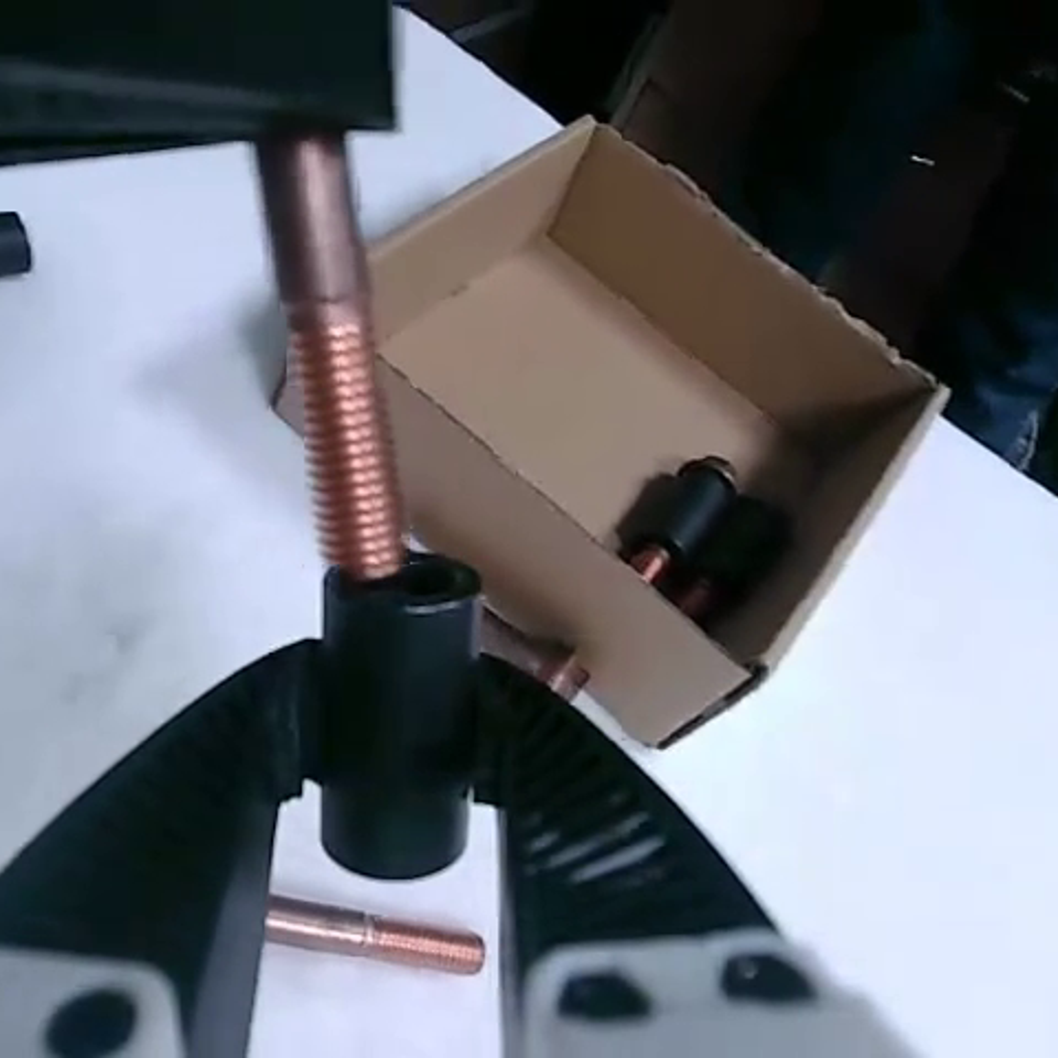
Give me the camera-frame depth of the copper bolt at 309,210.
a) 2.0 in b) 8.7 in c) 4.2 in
c
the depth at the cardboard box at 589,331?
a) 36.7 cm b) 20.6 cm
a
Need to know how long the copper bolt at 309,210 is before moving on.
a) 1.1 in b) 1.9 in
b
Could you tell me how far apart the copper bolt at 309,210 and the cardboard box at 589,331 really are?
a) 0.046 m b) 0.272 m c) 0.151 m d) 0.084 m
b
